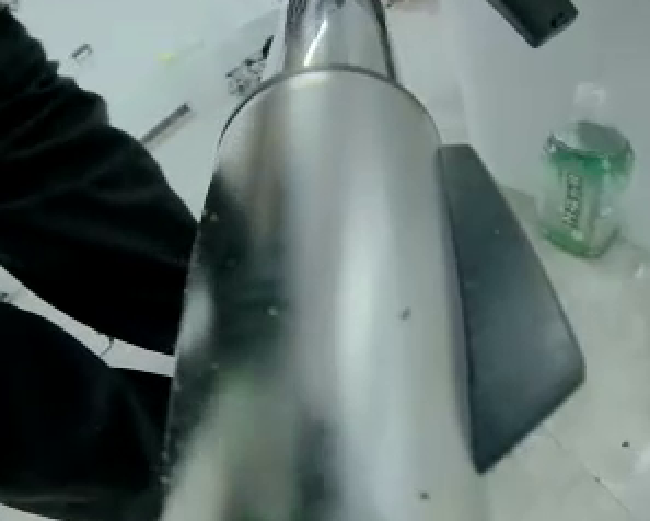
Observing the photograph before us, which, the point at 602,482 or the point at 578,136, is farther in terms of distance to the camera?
the point at 578,136

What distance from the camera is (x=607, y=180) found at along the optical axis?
0.954 feet

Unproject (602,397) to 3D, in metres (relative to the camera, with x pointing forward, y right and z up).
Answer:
(0.255, 0.285, -0.117)

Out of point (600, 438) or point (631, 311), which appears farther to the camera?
point (631, 311)

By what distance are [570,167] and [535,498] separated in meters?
0.34

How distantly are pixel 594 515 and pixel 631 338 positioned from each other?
0.20 metres

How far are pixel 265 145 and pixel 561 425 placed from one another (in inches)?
13.64

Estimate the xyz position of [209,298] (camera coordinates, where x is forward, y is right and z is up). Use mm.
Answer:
(81, -29, -9)

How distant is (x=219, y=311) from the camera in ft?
0.26

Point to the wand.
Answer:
(325, 379)

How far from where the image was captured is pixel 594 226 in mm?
334

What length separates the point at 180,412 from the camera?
72 millimetres

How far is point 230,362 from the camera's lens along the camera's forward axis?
74 mm

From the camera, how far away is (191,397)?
0.237ft

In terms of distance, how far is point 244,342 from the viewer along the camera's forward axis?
2.96 inches

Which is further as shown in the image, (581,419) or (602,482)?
(581,419)

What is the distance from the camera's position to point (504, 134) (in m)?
0.47

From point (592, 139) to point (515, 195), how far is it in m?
0.20
